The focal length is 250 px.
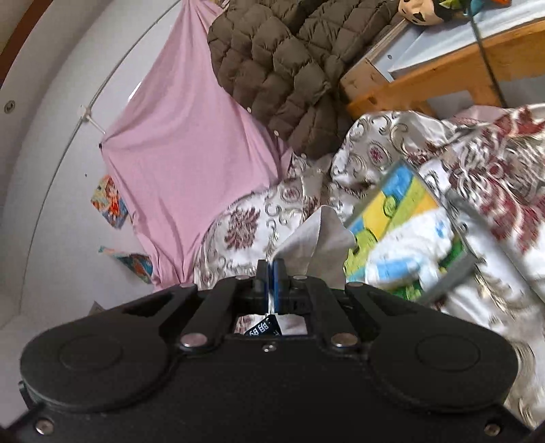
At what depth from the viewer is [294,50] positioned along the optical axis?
2.301 ft

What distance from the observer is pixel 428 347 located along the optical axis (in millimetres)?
50

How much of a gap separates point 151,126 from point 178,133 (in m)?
0.166

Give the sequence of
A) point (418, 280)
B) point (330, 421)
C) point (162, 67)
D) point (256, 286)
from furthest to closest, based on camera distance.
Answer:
1. point (162, 67)
2. point (418, 280)
3. point (256, 286)
4. point (330, 421)

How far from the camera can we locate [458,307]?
0.839ft

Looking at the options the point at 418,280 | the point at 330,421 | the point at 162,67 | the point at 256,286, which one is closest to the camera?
the point at 330,421

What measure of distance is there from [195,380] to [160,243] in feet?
4.135

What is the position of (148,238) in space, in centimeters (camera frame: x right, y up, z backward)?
(-65.0, -9.2, -116.5)

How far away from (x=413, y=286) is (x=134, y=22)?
1944 mm

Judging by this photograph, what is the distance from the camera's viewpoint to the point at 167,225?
3.841 feet

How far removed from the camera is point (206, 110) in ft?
3.819

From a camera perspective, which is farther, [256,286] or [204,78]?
[204,78]

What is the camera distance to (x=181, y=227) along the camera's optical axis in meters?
1.185

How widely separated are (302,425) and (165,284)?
1.192 meters

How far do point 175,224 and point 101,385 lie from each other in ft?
4.072

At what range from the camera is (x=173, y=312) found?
71mm

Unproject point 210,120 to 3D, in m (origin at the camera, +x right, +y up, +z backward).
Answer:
(-0.334, 0.488, -1.169)

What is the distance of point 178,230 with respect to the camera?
1.182 metres

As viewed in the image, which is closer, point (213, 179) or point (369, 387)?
point (369, 387)

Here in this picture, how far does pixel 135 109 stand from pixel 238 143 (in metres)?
0.625

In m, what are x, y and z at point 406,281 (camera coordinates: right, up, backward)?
(0.177, -0.086, -0.316)

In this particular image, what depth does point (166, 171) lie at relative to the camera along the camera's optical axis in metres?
1.179

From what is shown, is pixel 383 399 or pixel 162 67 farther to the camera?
pixel 162 67
